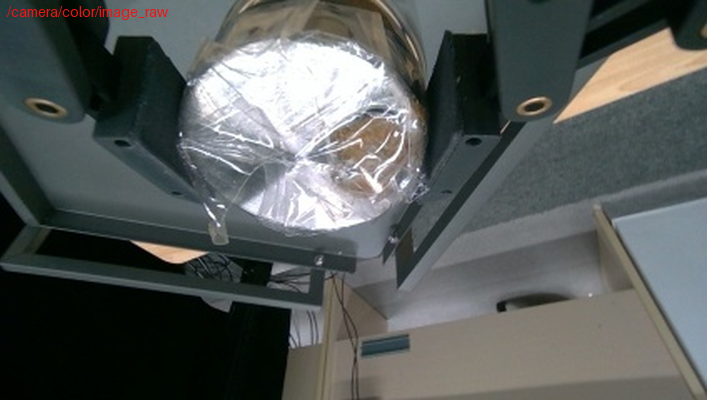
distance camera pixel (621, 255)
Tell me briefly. Close to 4.3 ft.
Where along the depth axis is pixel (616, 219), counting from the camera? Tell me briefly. It's 4.6 ft away.
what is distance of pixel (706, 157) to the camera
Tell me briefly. 4.1 ft from the camera.
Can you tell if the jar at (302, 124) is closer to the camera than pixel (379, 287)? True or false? true
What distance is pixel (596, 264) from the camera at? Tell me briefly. I'd say 5.8 ft.
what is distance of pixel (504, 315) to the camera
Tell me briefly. Somewhere near 4.7 ft.
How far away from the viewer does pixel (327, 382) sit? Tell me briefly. 5.3 ft.
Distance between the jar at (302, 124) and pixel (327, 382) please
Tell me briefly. I'd say 5.8 ft.
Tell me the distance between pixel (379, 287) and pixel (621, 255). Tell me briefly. They're about 3.8 ft apart.
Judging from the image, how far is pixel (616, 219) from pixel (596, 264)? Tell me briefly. About 1.5 ft apart.
